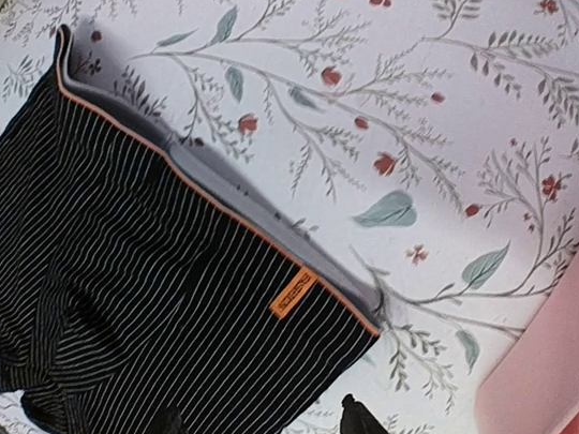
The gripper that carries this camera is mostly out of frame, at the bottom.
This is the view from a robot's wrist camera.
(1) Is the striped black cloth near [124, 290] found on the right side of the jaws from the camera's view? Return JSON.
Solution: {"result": false}
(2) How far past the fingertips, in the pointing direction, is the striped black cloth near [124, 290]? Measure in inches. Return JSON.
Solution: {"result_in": 5.0}
